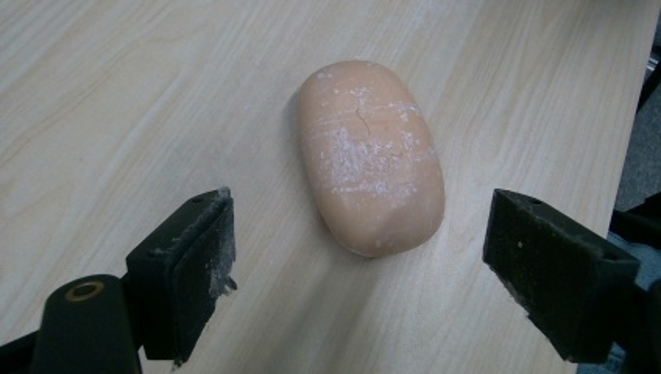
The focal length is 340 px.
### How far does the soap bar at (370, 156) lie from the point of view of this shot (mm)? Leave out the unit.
140

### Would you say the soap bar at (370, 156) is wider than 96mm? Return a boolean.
false

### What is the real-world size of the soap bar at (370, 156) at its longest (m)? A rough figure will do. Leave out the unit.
0.09

